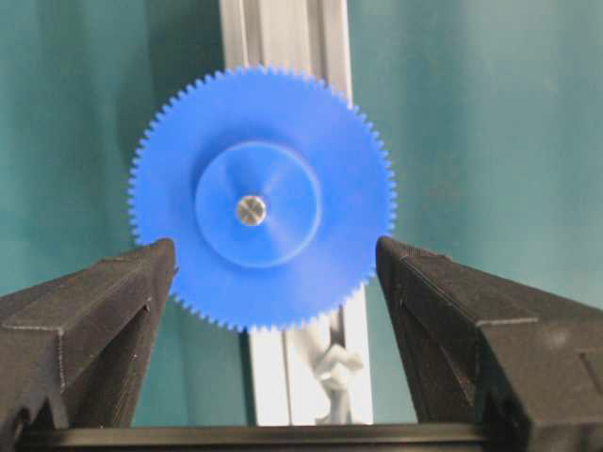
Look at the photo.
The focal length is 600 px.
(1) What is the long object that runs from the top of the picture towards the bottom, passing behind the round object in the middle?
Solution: It is a silver metal rail.
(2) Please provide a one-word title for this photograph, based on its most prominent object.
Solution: Gear
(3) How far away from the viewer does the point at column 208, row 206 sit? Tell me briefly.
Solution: Around 25.2 cm.
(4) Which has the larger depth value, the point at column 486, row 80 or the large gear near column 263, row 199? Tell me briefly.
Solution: Probably the point at column 486, row 80.
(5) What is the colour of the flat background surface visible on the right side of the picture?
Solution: Teal green
